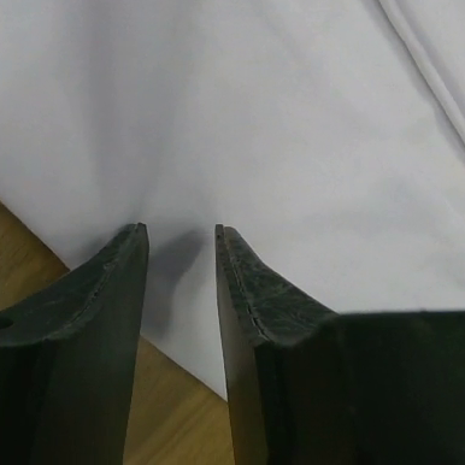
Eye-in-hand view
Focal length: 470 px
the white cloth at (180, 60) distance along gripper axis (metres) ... 0.04
